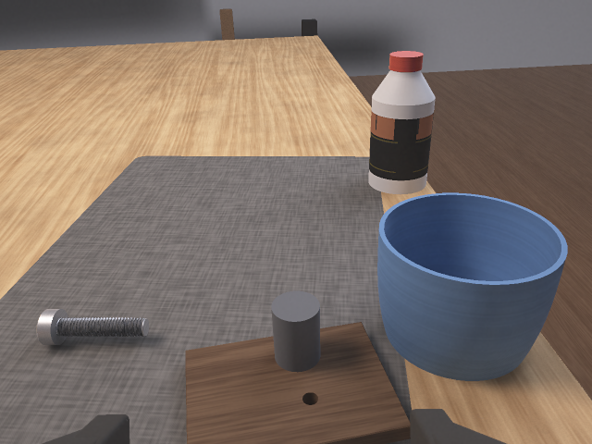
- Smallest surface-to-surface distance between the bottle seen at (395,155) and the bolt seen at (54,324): 27.2 centimetres
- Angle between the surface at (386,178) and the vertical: 1 deg
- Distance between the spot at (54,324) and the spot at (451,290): 24.0 centimetres
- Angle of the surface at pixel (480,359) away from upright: 9 deg
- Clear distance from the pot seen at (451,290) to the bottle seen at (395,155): 14.7 centimetres
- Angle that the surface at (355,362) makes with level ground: 0 deg
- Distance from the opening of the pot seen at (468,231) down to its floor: 6.9 centimetres
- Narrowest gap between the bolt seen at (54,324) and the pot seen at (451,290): 14.8 centimetres
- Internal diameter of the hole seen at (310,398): 0.8 centimetres
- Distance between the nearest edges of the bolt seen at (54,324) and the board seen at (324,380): 3.2 centimetres
